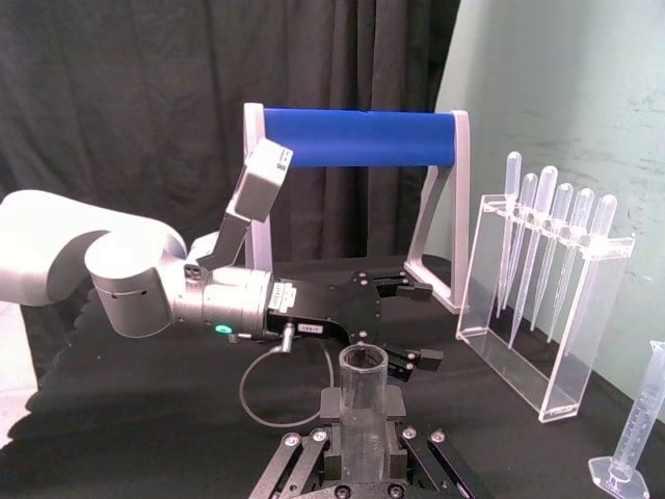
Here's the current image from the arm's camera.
Looking at this photo, what's the depth of the tube seen at column 364, row 399? Measure in cm. Format: JSON
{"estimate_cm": 14.5}
I'd like to know how much farther the point at column 23, row 102 is than the point at column 557, row 122 from where the camera is. Measure in cm. Format: JSON
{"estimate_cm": 33.3}
Please give distance of the tube seen at column 364, row 399 from the point at column 152, row 145. Measure in cm. Format: JSON
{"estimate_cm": 125.9}
For this image, determine the depth of the point at column 152, row 145. Measure in cm. Format: JSON
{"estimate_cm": 120.8}
